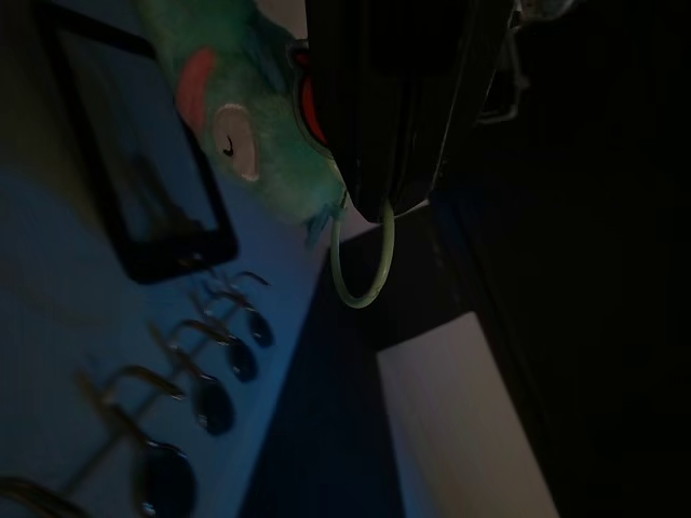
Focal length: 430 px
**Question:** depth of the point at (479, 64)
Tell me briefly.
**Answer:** Seen from the camera, the point at (479, 64) lies at a depth of 6.1 centimetres.

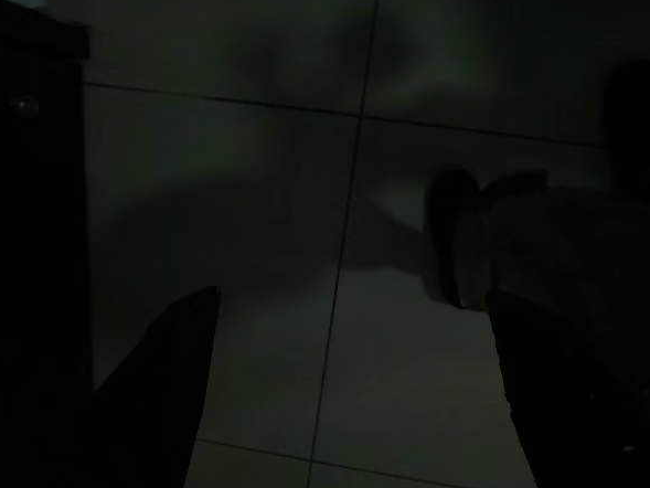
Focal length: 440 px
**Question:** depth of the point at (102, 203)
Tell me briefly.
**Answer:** Seen from the camera, the point at (102, 203) lies at a depth of 59.2 centimetres.

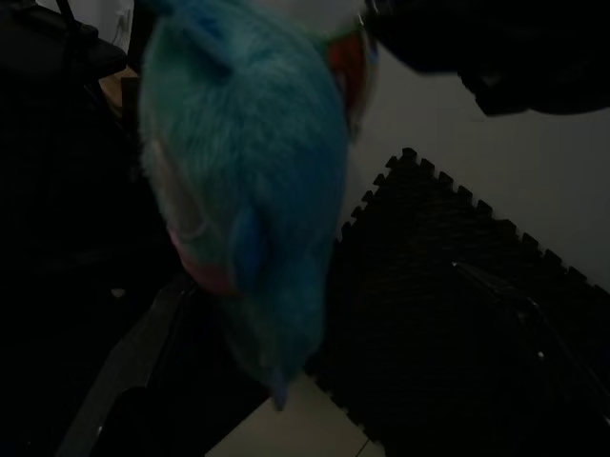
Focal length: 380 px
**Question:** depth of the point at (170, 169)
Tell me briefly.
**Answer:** Seen from the camera, the point at (170, 169) lies at a depth of 7.0 centimetres.

